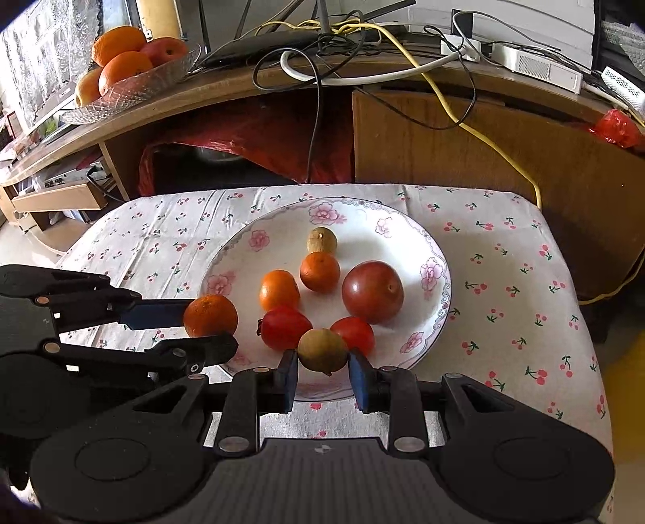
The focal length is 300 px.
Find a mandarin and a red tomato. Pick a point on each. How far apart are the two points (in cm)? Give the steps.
Mandarin: at (278, 288), depth ≈ 20.6 cm
Red tomato: at (281, 330), depth ≈ 18.8 cm
Difference across the image ≈ 2.7 cm
Depth difference = 20.6 - 18.8 = 1.8 cm
Distance = √(difference across the image² + depth difference²) = √(2.7² + 1.8²) = 3.2 cm
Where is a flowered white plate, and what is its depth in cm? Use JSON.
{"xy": [368, 230], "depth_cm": 25.7}
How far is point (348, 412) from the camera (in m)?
0.176
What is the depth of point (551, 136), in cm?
21.3
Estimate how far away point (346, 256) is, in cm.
25.2
